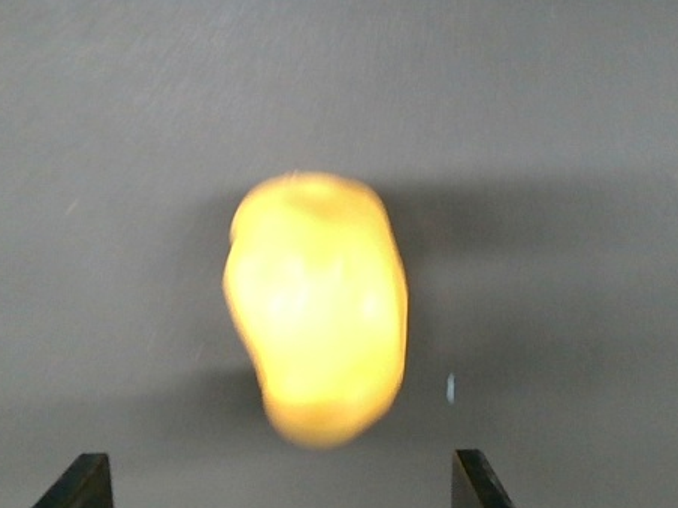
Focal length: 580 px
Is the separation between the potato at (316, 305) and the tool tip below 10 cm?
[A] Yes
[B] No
A
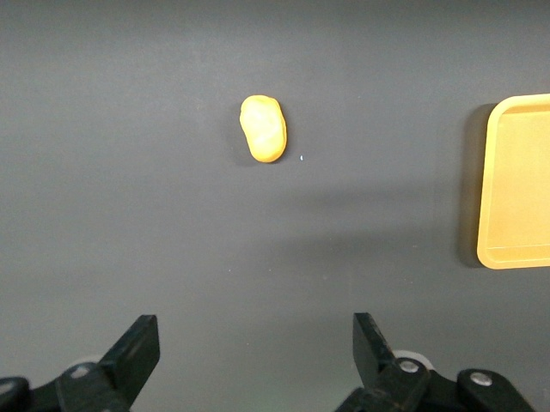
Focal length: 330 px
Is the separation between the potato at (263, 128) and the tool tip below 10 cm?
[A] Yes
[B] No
B
